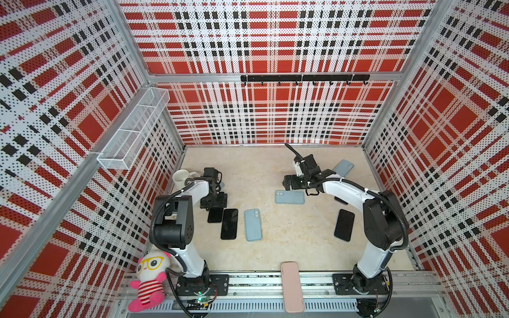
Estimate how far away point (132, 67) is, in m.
0.83
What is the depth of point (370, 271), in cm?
61.3
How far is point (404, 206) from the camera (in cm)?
93.9
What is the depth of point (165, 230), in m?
0.49
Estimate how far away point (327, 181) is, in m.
0.65
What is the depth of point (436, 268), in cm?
76.5
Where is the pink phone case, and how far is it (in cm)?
(292, 289), 72.4 cm
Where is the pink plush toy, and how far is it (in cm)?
(149, 285), 69.6 cm
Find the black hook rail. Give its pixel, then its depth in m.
(347, 78), 0.899 m
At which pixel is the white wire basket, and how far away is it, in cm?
(119, 152), 69.5 cm
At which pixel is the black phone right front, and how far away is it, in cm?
(341, 229), 90.4 cm
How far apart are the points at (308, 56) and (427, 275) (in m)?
1.04
